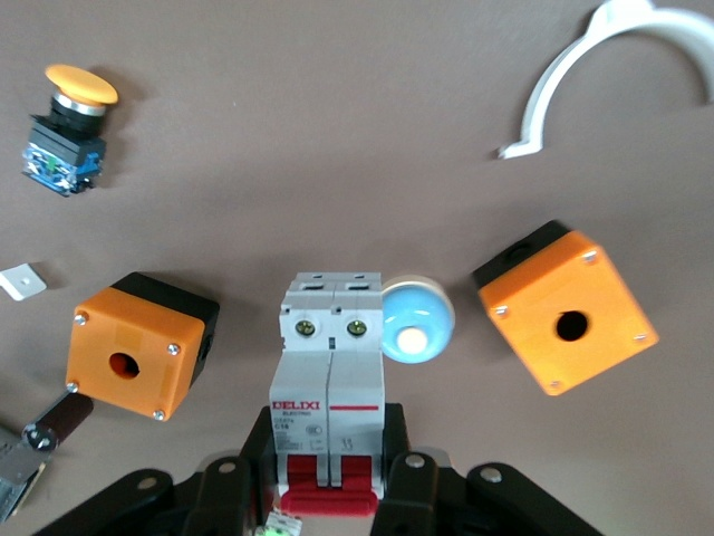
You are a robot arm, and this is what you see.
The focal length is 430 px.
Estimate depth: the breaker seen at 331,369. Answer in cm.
14.4
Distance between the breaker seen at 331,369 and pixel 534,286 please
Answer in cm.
15.8
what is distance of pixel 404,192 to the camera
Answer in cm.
30.2
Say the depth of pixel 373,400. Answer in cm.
13.5
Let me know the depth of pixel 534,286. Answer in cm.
25.3
